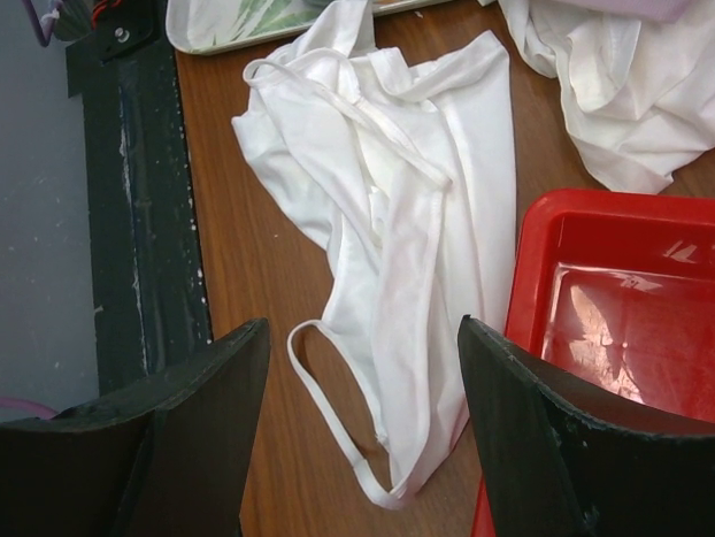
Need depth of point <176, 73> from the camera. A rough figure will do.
around 17 in
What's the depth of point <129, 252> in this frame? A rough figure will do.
around 16 in
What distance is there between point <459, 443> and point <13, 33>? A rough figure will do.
around 26 in
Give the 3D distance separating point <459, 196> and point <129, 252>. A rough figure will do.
around 11 in
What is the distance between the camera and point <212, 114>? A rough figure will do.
around 16 in
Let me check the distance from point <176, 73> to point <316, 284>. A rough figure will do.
around 10 in
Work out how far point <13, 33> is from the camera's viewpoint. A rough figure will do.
around 21 in
